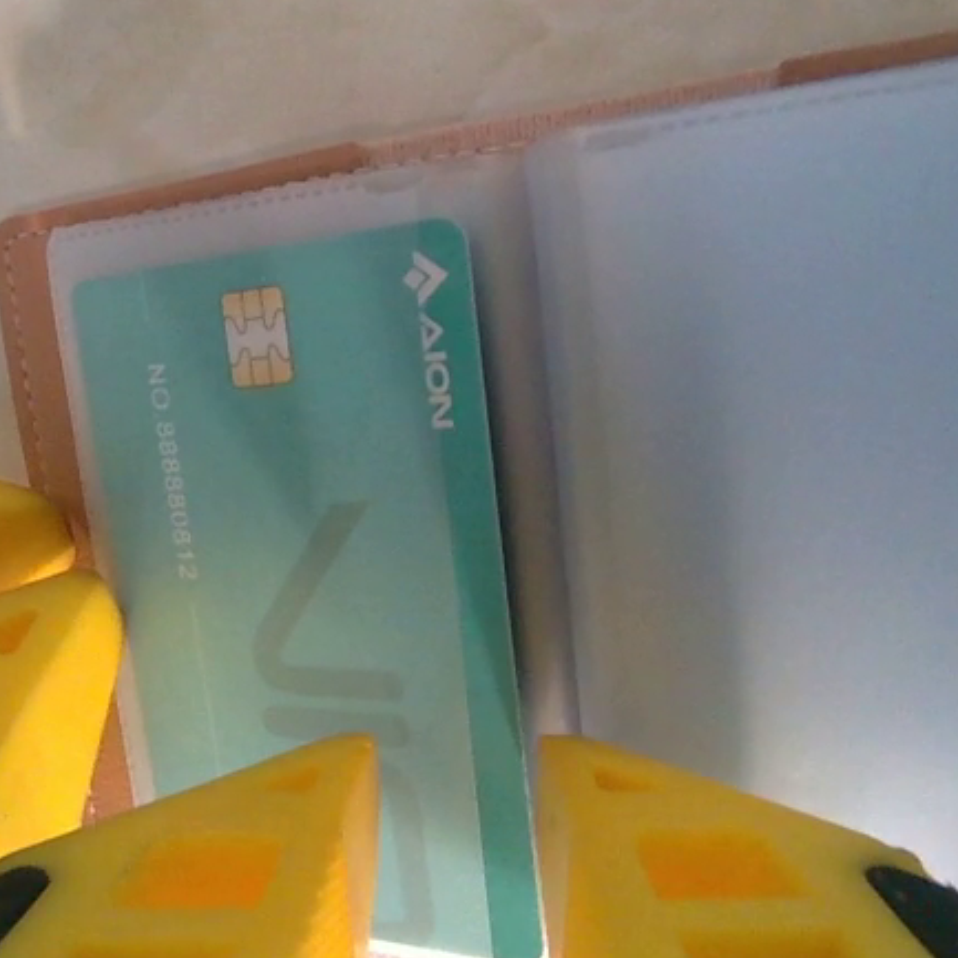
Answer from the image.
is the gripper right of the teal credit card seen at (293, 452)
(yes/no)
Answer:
yes
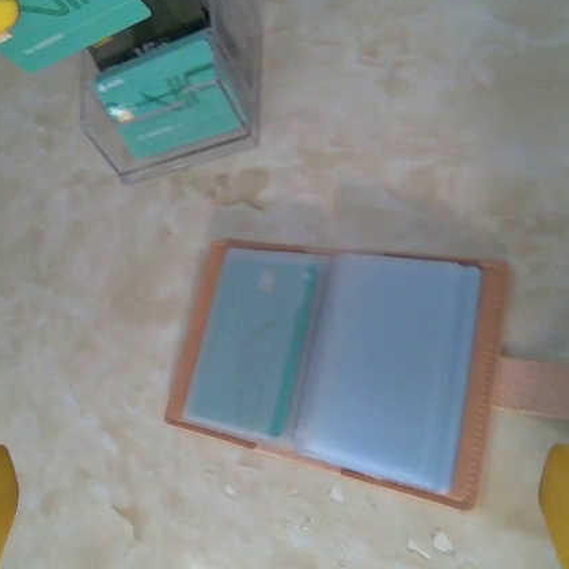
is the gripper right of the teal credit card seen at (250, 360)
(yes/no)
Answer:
yes
